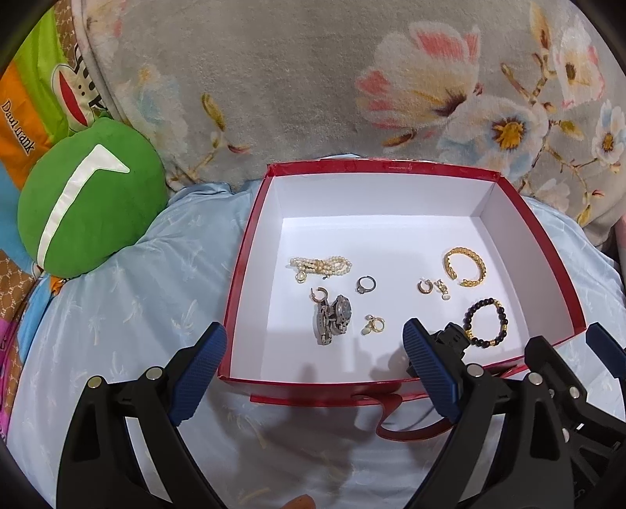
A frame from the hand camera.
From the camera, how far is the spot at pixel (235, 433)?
6.3 in
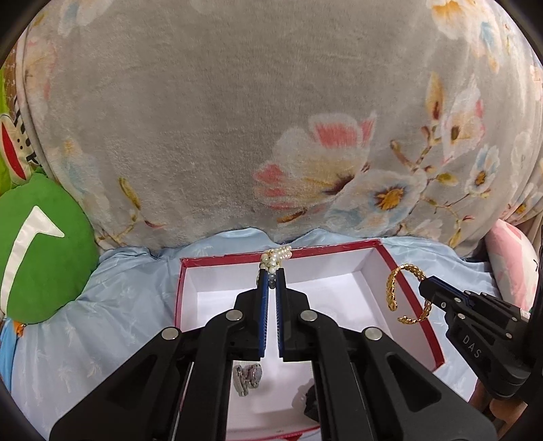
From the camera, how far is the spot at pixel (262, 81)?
8.0 in
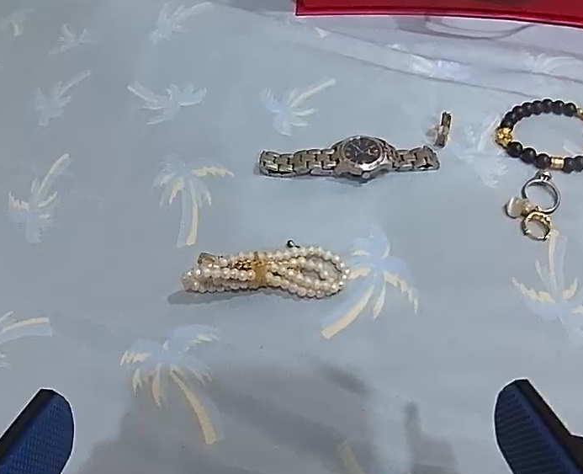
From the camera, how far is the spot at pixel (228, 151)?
10.7 in
